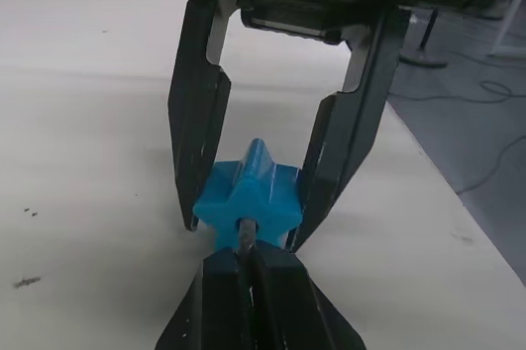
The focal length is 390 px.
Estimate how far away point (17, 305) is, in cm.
11.5
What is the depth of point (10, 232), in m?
0.138
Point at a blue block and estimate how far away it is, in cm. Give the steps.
Location: (254, 188)
Edges: (201, 196), (296, 191)
Apparent size = sqrt((296 - 201)^2 + (196 - 191)^2) = 95 px
Physical size: about 3.0 cm
Depth = focal length * physical size / apparent size = 390 * 3.0 / 95 = 12.3 cm
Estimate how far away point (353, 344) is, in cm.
6.6
